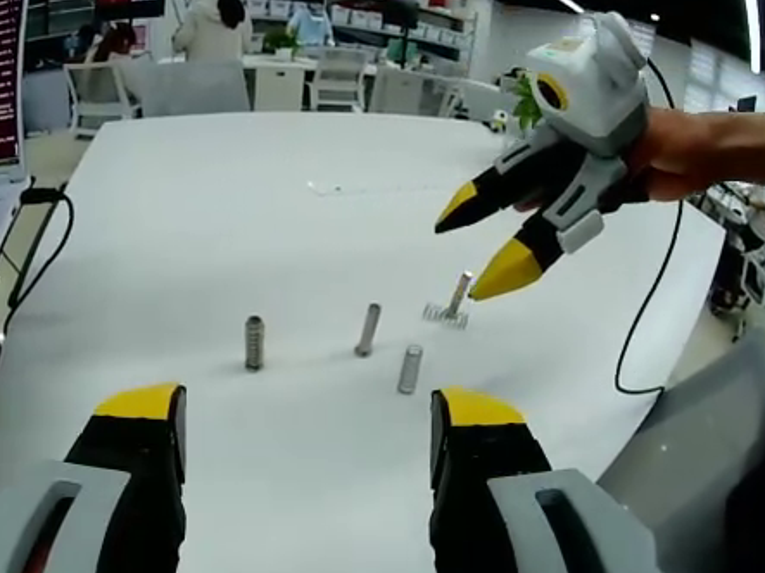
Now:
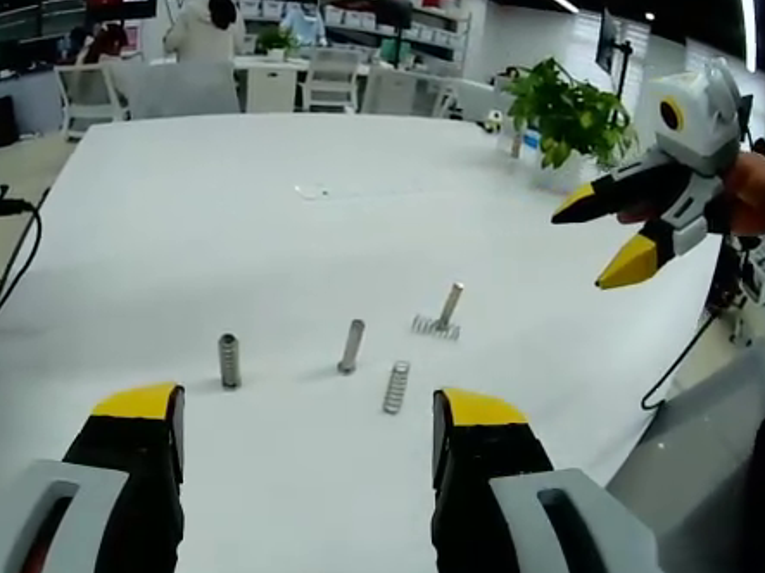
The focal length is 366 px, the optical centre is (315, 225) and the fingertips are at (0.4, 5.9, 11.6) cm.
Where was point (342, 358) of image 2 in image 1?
[359, 341]
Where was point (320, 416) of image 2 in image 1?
[338, 397]
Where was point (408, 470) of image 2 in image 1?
[416, 460]
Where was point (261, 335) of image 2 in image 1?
[280, 320]
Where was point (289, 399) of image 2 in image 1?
[308, 381]
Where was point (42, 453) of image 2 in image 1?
[50, 450]
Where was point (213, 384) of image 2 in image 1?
[236, 367]
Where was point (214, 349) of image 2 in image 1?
[241, 331]
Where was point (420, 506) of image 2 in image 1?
[422, 503]
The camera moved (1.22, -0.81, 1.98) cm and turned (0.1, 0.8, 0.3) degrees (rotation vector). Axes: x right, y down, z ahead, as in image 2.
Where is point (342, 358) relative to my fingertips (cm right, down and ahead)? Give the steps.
Match in image 1: (359, 341)
Lens distortion: small
With the camera's turn undone = (359, 341) rotated by (-0.1, -0.8, -0.3) degrees = (354, 341)
Parallax in y = 341 − 358 = -17 px
Pixels from centre = 341 − 225 = 116 px
Depth = (focal length × move down − pixels from centre × move ahead) ÷ parallax = (366 × (-0.81) − 116 × 1.98) ÷ (-17) = (-296.46 − 229.68) ÷ (-17) = -526.14 ÷ (-17) = 30.9 cm
Right of the camera ≈ 2.4 cm
Down from the camera ≈ 11.8 cm
From the fingertips = (right, down, depth) − fingertips = (2.4, 11.8, 30.9) − (0.4, 5.9, 11.6) = (2.0, 5.9, 19.3) cm
Would closing now pinch that exact spot? no
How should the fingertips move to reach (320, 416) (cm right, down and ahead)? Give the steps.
Match in image 1: (338, 397)
Lens distortion: too large to triangulate
Depth ≈ 26.3 cm
Right of the camera ≈ 0.4 cm
Down from the camera ≈ 15.3 cm
From the fingertips = (right, down, depth) − fingertips = (0.4, 15.3, 26.3) − (0.4, 5.9, 11.6) = (0.0, 9.4, 14.7) cm
Would closing now pinch that exact spot? no
